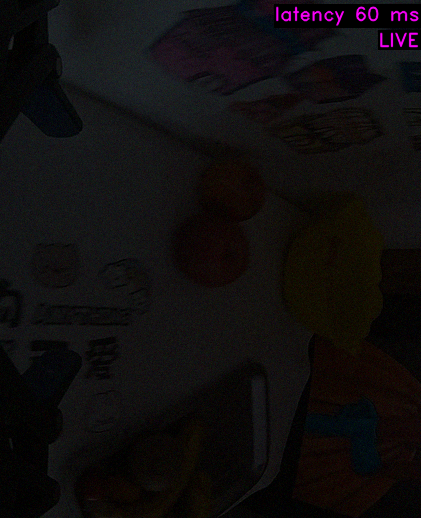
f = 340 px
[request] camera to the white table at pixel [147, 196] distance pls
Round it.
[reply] ~0.28 m.
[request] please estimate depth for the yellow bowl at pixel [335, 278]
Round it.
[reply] ~0.55 m.
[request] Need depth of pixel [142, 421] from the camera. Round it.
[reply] ~0.28 m.
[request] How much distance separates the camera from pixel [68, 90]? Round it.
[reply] ~0.22 m.
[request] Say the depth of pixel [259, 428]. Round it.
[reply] ~0.43 m.
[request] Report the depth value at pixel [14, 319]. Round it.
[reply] ~0.19 m.
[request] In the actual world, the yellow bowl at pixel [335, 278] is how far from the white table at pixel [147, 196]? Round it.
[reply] ~0.39 m.
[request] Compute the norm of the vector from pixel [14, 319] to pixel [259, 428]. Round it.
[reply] ~0.37 m.
